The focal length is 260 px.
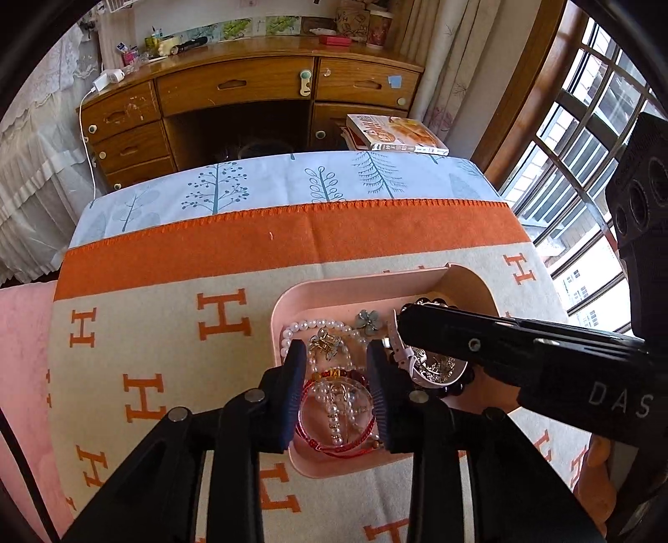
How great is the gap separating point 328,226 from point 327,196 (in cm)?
4.9

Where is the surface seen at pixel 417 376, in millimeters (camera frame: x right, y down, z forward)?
(59, 65, 163)

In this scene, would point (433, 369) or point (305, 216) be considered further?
point (305, 216)

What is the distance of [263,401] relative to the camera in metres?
0.076

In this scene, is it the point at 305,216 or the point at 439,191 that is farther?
the point at 439,191

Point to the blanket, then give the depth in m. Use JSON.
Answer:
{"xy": [166, 334], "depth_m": 0.188}

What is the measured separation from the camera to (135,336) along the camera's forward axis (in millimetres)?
181

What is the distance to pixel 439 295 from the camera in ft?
0.750

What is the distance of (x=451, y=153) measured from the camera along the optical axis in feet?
2.585

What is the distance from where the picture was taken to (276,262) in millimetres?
234

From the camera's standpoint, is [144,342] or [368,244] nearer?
[144,342]

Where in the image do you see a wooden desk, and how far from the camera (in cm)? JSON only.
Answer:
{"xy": [250, 87], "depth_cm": 57.7}

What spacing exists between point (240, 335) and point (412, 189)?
0.893 feet

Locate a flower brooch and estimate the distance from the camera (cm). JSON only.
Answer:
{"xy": [370, 320], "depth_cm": 20.5}

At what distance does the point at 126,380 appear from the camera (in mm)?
161

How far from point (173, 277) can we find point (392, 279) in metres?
0.200

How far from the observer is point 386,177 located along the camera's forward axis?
0.318 metres

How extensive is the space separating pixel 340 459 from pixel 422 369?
88 millimetres

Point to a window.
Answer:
(585, 125)

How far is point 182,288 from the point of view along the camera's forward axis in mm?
210

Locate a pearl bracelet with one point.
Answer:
(317, 325)

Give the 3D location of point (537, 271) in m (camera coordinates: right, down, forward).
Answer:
(0.287, -0.017, 0.276)

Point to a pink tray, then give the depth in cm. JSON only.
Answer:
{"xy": [288, 309], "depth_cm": 18.8}
